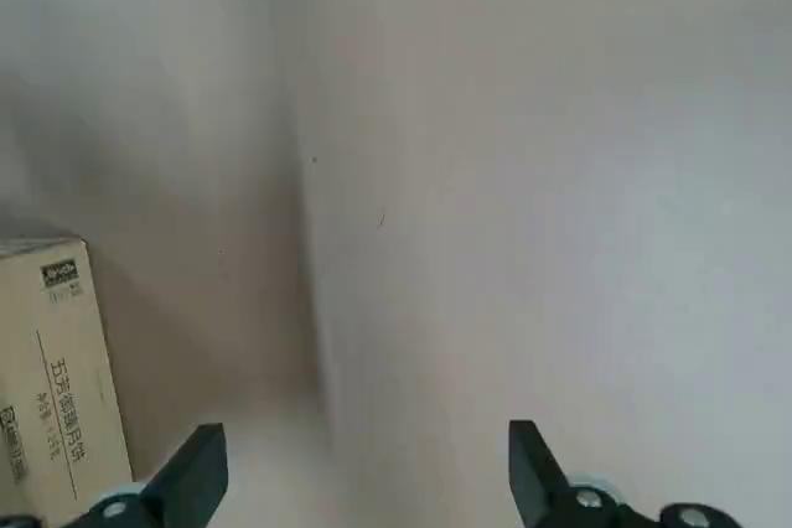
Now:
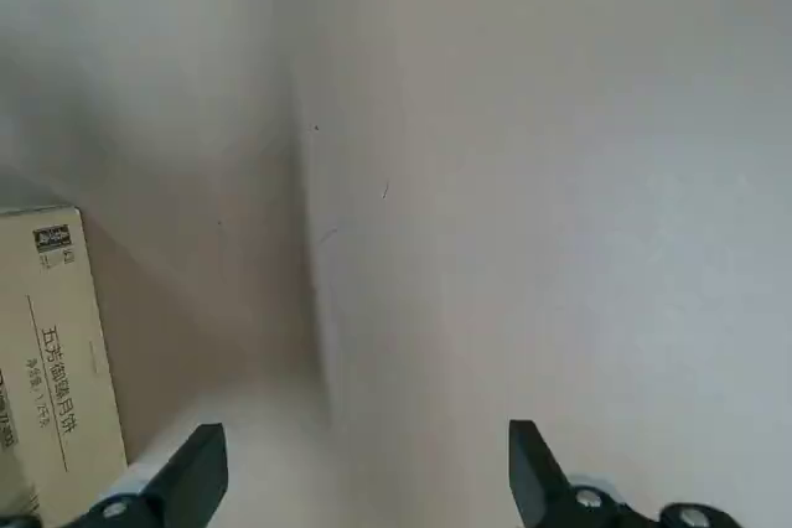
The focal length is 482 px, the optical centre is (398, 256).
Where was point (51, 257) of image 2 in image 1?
[58, 291]
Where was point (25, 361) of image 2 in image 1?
[35, 395]
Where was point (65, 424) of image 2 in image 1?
[74, 453]
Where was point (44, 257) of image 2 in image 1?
[51, 292]
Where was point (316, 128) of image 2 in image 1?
[314, 159]
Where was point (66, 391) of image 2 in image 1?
[74, 421]
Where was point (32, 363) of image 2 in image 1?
[42, 397]
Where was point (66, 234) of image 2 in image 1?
[73, 268]
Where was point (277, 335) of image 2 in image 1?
[279, 360]
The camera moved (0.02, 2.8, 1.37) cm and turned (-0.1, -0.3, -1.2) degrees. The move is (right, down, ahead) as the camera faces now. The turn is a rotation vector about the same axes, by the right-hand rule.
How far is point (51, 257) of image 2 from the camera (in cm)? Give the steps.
Same point in image 1: (58, 291)
Lens distortion: small
With the camera's turn undone = (58, 291) rotated by (0.1, 0.3, 1.2) degrees = (61, 283)
Parallax in y = 283 − 257 = 26 px
Pixels from centre = 283 − 256 = 27 px
Depth = (focal length × move down − pixels from centre × move ahead) / parallax = (482 × 2.8 − 27 × 1.37) / 26 = (1349.6 − 36.99) / 26 = 1312.61 / 26 = 50.5 cm
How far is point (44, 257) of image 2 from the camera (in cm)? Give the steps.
Same point in image 1: (51, 292)
Lens distortion: small
With the camera's turn undone = (51, 292) rotated by (0.1, 0.3, 1.2) degrees = (54, 284)
Parallax in y = 284 − 257 = 27 px
Pixels from centre = 284 − 256 = 28 px
Depth = (focal length × move down − pixels from centre × move ahead) / parallax = (482 × 2.8 − 28 × 1.37) / 27 = (1349.6 − 38.36) / 27 = 1311.24 / 27 = 48.6 cm
